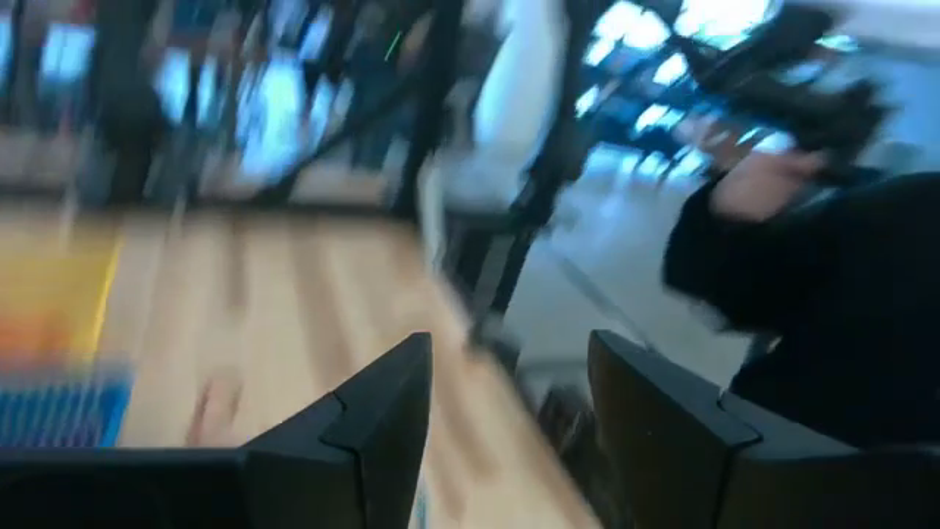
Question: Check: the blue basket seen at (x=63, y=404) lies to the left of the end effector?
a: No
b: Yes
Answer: b

